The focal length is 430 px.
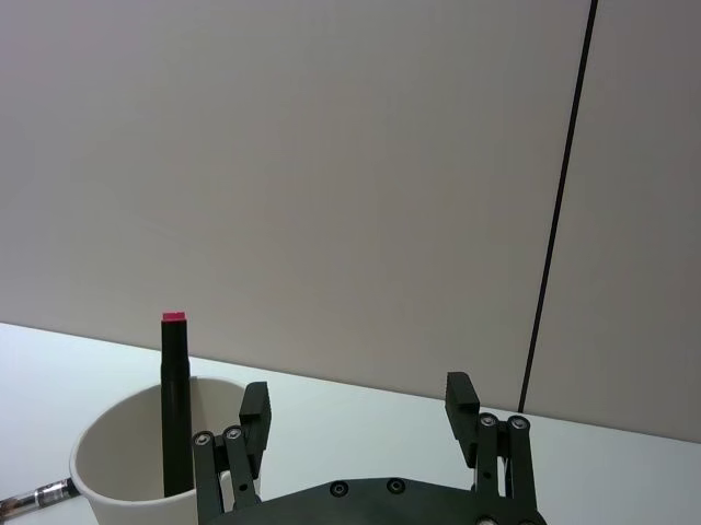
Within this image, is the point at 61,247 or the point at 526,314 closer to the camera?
the point at 526,314

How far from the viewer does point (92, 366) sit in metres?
0.47

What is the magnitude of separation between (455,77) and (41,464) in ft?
1.48

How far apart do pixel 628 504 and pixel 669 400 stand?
0.320ft

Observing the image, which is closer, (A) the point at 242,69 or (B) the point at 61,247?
(A) the point at 242,69

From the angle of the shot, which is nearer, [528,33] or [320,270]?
[528,33]

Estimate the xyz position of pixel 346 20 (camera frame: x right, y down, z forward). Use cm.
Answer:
(-0.1, -18.4, 32.4)

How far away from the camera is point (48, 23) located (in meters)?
0.40

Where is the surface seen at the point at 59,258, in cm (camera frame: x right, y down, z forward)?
(-33.3, -0.5, 49.3)

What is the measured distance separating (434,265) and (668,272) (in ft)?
0.57

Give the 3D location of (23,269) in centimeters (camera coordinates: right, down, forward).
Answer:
(-39.1, 0.8, 51.4)

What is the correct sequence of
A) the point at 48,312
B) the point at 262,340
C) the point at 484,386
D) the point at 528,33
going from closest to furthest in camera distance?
the point at 528,33 → the point at 484,386 → the point at 262,340 → the point at 48,312

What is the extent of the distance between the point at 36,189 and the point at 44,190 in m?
0.01

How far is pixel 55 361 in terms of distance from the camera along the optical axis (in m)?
0.47

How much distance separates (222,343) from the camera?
470mm

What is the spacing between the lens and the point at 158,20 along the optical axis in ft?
1.20

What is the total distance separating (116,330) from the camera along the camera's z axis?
0.51 metres

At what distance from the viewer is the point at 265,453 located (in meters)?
0.36

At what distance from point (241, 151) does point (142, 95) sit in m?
0.11

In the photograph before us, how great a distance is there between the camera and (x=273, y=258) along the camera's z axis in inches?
16.38

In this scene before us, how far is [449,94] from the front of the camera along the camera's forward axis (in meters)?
0.32

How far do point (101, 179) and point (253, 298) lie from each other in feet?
0.65

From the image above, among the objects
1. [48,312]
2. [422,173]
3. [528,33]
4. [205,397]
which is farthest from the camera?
[48,312]
